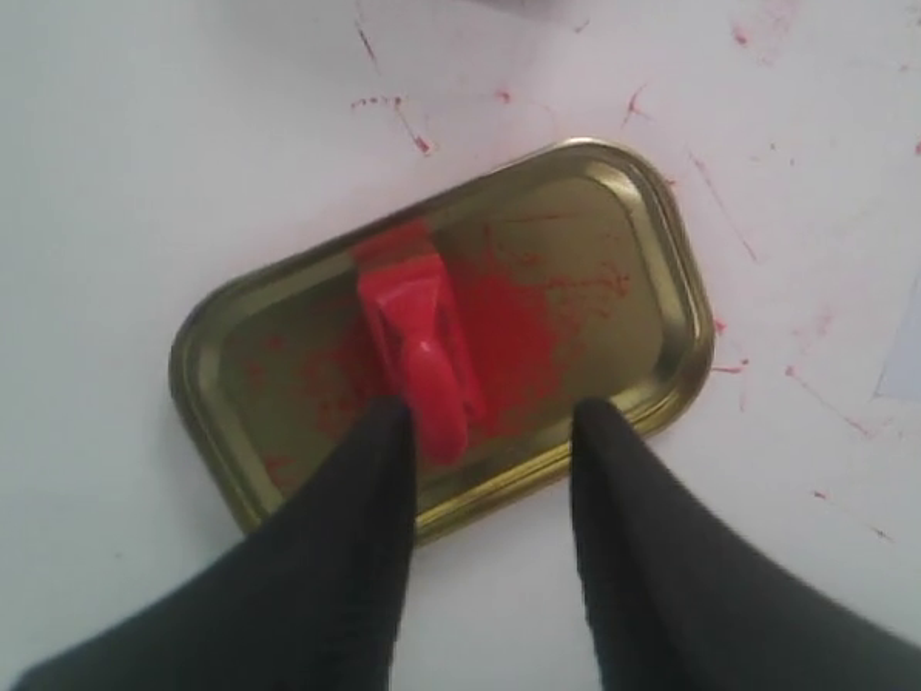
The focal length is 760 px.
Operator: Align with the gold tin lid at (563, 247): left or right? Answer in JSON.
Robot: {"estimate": "right"}
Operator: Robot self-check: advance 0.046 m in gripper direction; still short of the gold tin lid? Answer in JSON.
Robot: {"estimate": true}
